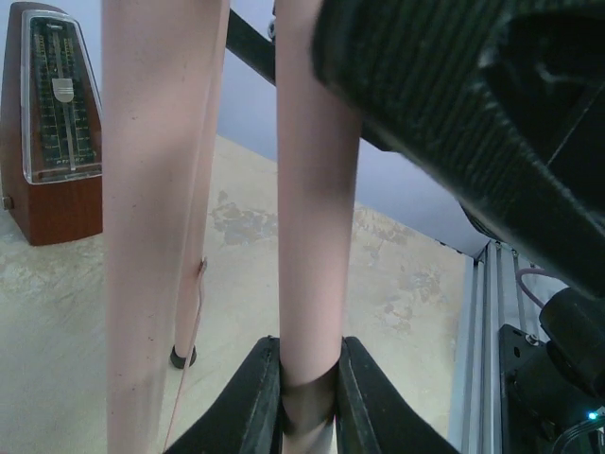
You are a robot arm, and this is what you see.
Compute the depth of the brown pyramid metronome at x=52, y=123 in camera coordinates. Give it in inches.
Estimated at 12.7 inches.
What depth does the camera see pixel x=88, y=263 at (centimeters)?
It's 35.4 centimeters away.
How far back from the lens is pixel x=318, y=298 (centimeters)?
Maybe 6.8 centimeters.
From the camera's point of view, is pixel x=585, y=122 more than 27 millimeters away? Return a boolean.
True
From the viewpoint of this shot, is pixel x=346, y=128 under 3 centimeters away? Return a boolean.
False
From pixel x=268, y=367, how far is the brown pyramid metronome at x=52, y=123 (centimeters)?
Roughly 34.9 centimeters in a straight line.
